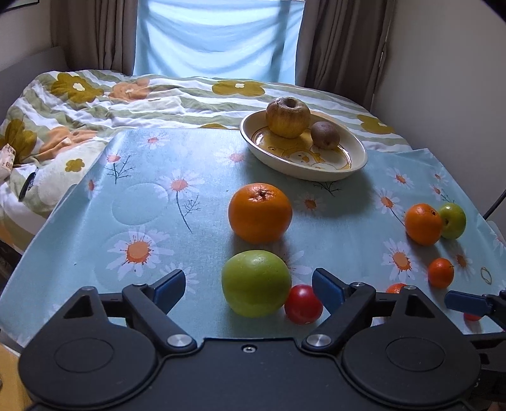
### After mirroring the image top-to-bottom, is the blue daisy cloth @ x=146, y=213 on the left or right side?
left

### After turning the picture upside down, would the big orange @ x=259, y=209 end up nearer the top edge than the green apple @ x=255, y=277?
no

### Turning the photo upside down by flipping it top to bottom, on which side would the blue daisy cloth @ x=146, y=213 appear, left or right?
left

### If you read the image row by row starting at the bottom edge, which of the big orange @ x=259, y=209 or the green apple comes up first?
the green apple

